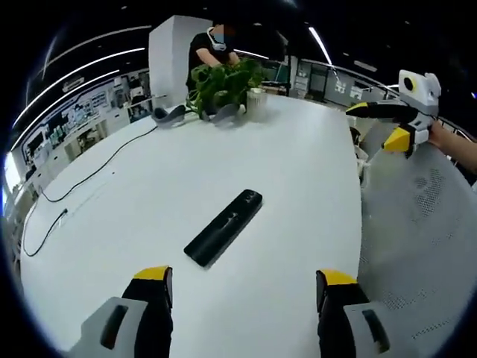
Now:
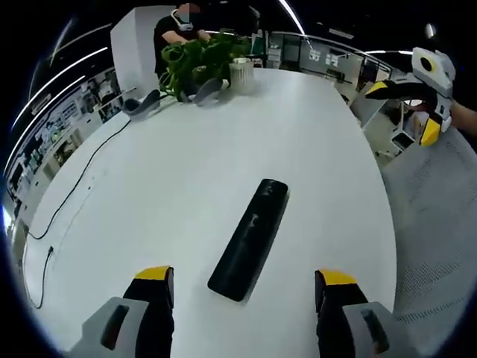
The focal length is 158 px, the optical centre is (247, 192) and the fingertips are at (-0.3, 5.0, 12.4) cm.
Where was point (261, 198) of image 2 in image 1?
[240, 202]
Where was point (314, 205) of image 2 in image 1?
[283, 214]
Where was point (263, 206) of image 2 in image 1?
[241, 208]
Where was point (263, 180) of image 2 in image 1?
[245, 190]
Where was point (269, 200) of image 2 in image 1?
[247, 204]
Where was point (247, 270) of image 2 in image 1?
[214, 246]
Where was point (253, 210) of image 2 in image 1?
[231, 209]
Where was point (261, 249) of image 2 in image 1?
[229, 236]
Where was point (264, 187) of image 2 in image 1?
[245, 195]
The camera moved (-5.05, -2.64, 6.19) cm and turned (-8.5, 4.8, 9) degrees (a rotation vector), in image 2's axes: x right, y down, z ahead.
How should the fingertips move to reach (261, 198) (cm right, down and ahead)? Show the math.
Same point in image 1: (240, 202)
Lens distortion: small
Corrected for the turn = (240, 202) rotated by (8.5, -4.8, -9) degrees = (226, 181)
Disparity in x = 226 - 261 = -35 px
Pixels from centre = 226 - 247 = -21 px
Depth = (focal length × move right - pixels from centre × move ahead) / disparity = (158 × (-5.05) - (-21) × 6.19) / (-35) = (-797.9 - (-129.99)) / (-35) = -667.91 / (-35) = 19.1 cm
Right of the camera = (x - centre x) × depth / focal length = (261 - 247) × 19.1 / 158 = 1.7 cm
Down from the camera = (y - centre y) × depth / focal length = (198 - 192) × 19.1 / 158 = 0.7 cm
From the fingertips = (right, down, depth) - fingertips = (1.7, 0.7, 19.1) - (-0.3, 5.0, 12.4) = (2.0, -4.3, 6.7) cm
Between the fingers? no
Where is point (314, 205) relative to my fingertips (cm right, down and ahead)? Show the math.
Same point in image 1: (283, 214)
Lens distortion: too large to triangulate
Estimated depth ≈ 19.6 cm
Right of the camera ≈ 8.9 cm
Down from the camera ≈ 1.7 cm
From the fingertips = (right, down, depth) - fingertips = (8.9, 1.7, 19.6) - (-0.3, 5.0, 12.4) = (9.2, -3.3, 7.2) cm
Between the fingers? no
